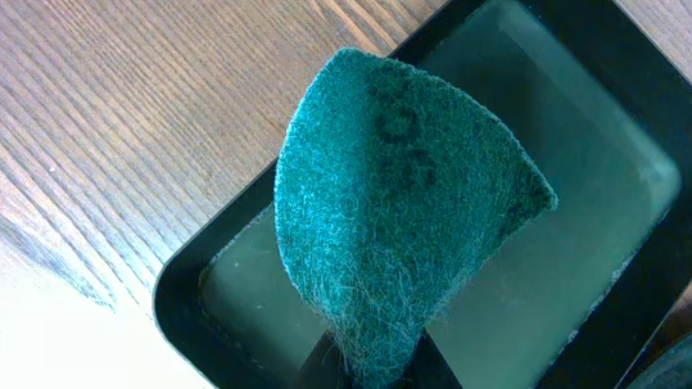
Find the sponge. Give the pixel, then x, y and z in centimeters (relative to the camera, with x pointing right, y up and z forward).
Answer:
(392, 218), at (0.8, -0.4, 7.2)

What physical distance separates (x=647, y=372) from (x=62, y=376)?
0.967ft

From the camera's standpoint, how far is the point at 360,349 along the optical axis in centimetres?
6.8

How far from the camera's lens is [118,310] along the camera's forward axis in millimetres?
205

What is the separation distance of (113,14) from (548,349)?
0.292 meters

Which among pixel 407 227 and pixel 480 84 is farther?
pixel 480 84

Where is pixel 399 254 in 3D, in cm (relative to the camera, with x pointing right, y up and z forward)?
(0.9, -1.0, 7.0)

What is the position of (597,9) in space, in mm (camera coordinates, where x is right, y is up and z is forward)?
(137, 101, 215)

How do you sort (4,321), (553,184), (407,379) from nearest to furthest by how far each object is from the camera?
1. (407,379)
2. (4,321)
3. (553,184)

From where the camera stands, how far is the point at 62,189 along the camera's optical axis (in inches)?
8.18

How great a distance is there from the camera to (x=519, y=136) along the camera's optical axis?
236mm

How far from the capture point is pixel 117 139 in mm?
213

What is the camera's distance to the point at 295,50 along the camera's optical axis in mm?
228

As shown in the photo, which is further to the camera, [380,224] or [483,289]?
[483,289]

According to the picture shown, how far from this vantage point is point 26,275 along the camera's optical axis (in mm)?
202

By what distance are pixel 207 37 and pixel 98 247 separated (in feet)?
0.386

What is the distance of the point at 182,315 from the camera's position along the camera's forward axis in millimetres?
186

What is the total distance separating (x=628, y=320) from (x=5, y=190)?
12.38 inches
